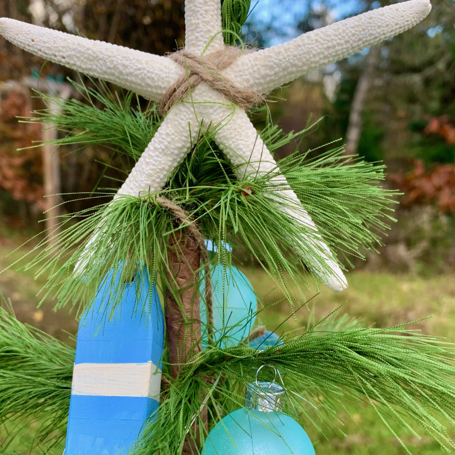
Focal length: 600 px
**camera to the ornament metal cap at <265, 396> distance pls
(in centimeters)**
Roughly 22.4 cm.

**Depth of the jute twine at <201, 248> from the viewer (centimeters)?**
It's about 24.5 cm away.

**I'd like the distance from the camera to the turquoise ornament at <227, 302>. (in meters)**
0.272 m from the camera.

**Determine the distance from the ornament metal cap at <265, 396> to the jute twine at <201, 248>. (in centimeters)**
6.3 cm or so.

